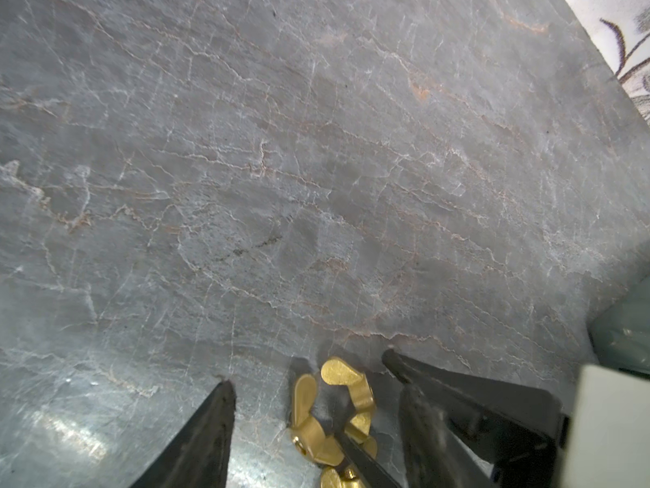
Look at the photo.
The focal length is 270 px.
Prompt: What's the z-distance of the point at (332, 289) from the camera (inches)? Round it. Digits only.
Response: 6

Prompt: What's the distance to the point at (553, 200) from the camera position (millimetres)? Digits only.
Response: 264

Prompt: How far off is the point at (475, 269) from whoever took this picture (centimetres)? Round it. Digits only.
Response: 21

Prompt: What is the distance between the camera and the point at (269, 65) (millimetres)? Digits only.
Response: 161

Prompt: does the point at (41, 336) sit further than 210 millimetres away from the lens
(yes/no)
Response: No

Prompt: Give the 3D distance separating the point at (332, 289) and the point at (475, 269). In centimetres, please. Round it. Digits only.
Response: 12

